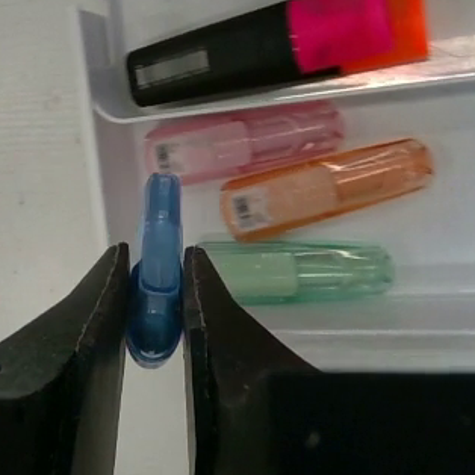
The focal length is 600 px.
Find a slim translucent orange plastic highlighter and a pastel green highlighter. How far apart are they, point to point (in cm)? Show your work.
Slim translucent orange plastic highlighter: pixel (265, 204), depth ≈ 24.5 cm
Pastel green highlighter: pixel (265, 273), depth ≈ 24.8 cm
Offset in the image plane ≈ 2.9 cm
Depth offset = 24.8 - 24.5 = 0.3 cm
Distance = √(offset in the image plane² + depth offset²) = √(2.9² + 0.3²) = 2.9 cm
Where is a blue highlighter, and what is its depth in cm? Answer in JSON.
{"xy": [155, 329], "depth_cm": 13.1}
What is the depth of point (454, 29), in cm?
22.1
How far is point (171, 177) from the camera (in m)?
0.166
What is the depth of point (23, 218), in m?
0.311
